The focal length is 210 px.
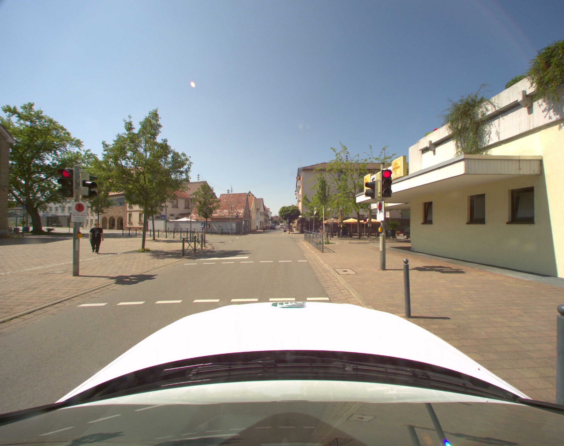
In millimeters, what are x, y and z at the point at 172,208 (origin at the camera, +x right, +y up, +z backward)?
(-23964, 2762, -44503)

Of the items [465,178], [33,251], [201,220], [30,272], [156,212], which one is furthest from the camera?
[201,220]

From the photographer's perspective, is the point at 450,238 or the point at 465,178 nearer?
the point at 465,178

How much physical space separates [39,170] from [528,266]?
43.1 metres

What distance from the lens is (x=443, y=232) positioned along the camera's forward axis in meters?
8.81

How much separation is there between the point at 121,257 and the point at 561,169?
1559cm

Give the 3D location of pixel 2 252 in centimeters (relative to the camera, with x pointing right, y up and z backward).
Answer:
(-1482, -156, -1105)

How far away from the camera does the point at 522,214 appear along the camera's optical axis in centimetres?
611

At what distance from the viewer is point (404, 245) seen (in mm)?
13119

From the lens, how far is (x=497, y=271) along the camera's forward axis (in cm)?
582

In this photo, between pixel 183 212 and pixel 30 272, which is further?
pixel 183 212

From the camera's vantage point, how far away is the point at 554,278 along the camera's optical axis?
5017 mm

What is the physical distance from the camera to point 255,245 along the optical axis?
629 inches

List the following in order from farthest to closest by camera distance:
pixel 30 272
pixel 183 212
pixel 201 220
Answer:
pixel 183 212, pixel 201 220, pixel 30 272

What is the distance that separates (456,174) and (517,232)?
102 inches

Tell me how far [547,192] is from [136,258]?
47.5 ft

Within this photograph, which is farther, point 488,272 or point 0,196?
point 0,196

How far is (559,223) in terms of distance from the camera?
17.0 feet

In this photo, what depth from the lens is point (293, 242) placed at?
1877 cm

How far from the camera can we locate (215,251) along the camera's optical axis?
13.3 m

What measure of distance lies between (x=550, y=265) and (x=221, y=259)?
10430 millimetres

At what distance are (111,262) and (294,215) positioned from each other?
3001cm

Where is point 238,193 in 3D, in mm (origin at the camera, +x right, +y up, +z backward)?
(-9353, 5465, -41654)
